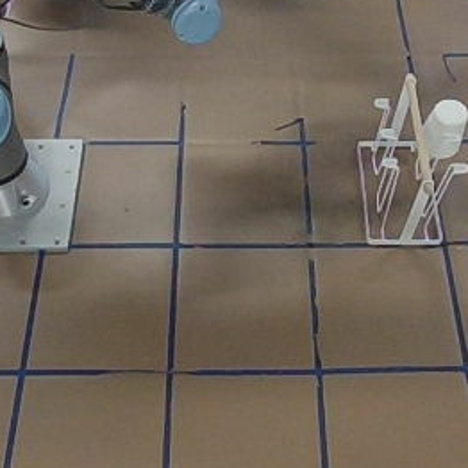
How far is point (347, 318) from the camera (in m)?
1.109
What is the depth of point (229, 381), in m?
1.055
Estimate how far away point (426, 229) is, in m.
1.187
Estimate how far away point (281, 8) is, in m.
1.499
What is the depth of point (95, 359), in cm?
107.7
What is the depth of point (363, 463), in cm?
98.8
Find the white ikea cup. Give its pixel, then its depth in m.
(445, 127), 1.120 m
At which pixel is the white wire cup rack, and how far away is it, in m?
(402, 188), 1.237 m
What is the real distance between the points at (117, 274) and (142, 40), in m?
0.595
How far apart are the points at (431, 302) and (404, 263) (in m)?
0.085
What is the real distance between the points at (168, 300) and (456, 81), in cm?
77.3
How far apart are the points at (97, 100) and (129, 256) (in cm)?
38.2
